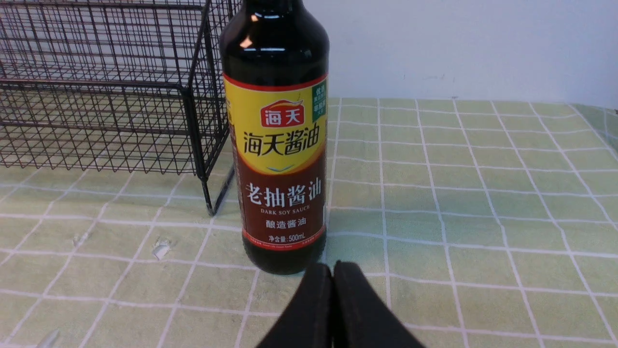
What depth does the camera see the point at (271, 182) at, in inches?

About 10.4 inches from the camera.

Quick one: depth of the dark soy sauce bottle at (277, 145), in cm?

I'd say 24.5 centimeters.

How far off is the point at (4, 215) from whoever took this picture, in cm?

The depth is 39.1 centimeters.

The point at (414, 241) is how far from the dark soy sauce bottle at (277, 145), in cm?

The distance is about 17.3 centimeters.

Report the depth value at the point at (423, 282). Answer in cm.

Around 33.0 centimeters.

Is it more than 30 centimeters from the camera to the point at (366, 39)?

Yes

